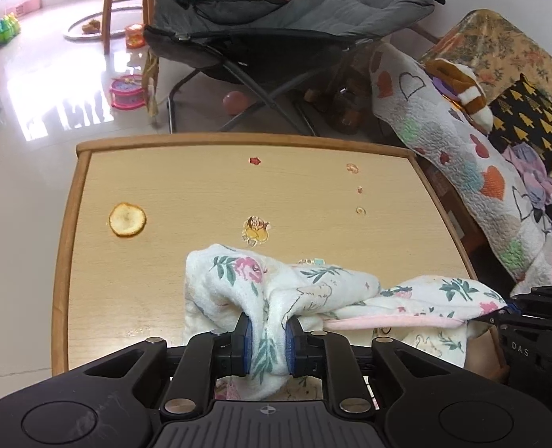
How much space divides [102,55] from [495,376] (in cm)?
204.5

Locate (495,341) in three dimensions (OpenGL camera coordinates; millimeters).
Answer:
(297, -149, -295)

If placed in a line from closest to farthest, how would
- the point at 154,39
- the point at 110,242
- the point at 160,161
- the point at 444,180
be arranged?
the point at 110,242, the point at 160,161, the point at 154,39, the point at 444,180

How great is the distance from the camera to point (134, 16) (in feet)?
5.58

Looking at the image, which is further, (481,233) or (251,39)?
(481,233)

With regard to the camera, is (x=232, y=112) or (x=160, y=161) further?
(x=232, y=112)

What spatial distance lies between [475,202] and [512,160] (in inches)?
12.71

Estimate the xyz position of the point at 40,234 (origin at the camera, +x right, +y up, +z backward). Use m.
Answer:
(-0.701, -0.014, -0.686)

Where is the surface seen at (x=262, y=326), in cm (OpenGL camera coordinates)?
(-0.6, -4.4, -12.4)

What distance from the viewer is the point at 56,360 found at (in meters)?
0.17

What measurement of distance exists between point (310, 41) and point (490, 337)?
0.74 m

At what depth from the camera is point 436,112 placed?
85.7cm

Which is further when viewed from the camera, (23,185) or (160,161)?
(23,185)

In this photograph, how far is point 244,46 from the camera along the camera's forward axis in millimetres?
623

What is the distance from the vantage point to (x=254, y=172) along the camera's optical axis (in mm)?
345

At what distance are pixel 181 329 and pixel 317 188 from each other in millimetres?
225

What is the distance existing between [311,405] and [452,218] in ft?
3.96

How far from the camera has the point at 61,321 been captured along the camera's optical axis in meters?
0.19

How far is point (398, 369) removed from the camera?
0.07m

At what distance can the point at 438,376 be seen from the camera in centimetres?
6.4

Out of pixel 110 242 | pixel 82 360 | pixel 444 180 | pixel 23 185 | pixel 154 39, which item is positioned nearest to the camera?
pixel 82 360

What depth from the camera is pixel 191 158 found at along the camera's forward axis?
1.101ft

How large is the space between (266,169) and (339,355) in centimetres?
29.1
